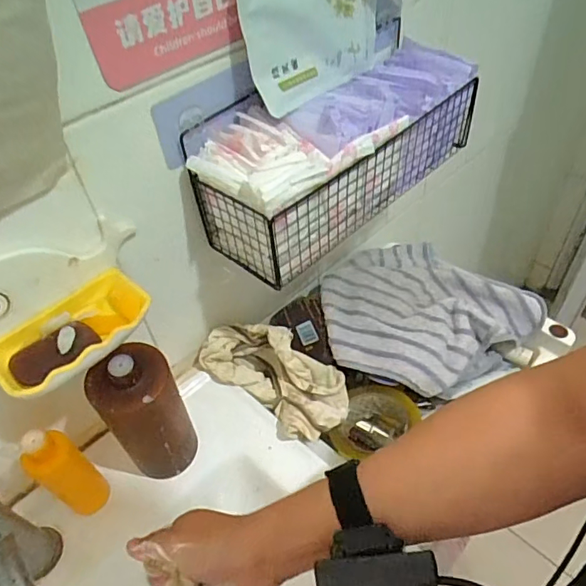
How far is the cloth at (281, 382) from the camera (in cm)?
56.1
